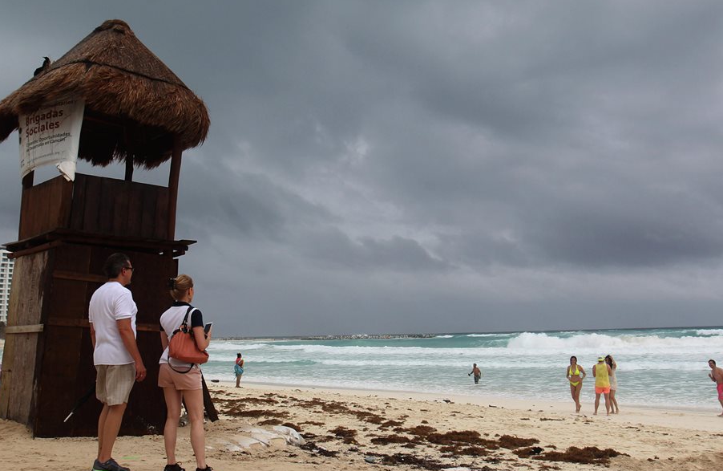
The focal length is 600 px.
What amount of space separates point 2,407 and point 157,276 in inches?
109

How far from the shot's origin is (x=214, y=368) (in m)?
38.9

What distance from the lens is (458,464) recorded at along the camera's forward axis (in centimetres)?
745

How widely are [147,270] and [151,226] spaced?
24.7 inches

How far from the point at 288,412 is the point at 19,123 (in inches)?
299

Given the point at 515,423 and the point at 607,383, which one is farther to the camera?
the point at 607,383

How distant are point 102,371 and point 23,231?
455 cm

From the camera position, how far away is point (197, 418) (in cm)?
494

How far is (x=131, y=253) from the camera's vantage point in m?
7.93

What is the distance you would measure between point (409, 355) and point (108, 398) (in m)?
43.7

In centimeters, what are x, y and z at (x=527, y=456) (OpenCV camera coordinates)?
(228, 305, 823)

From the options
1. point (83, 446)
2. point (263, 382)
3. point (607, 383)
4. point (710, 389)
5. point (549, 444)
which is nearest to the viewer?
point (83, 446)

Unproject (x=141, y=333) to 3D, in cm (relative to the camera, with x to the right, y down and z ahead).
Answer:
(-286, 127, 783)

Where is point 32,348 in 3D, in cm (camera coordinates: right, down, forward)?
(-411, 141, 754)

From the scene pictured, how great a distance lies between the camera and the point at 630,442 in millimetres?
9806

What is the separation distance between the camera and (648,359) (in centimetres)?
3513

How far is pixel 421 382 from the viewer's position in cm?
2670

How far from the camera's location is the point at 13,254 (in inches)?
330

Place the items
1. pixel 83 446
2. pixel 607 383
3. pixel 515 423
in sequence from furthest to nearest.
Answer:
pixel 607 383
pixel 515 423
pixel 83 446

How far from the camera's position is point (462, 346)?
218 ft

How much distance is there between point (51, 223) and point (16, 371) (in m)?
2.02

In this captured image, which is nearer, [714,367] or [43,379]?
[43,379]

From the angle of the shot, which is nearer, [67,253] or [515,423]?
[67,253]
